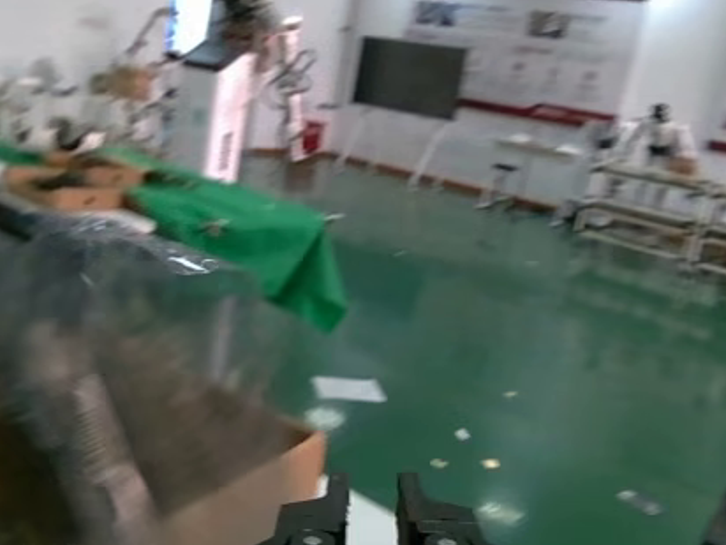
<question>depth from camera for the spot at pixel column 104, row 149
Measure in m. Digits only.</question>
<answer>2.359</answer>
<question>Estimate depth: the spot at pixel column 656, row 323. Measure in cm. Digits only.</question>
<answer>483.3</answer>
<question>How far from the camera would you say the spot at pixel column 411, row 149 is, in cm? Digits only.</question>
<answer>867.1</answer>
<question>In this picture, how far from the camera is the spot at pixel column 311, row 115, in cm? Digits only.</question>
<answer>925.2</answer>
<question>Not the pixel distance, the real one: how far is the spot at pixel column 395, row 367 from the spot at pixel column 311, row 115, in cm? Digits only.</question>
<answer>674.0</answer>
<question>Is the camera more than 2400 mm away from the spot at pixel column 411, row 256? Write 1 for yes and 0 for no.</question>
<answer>1</answer>
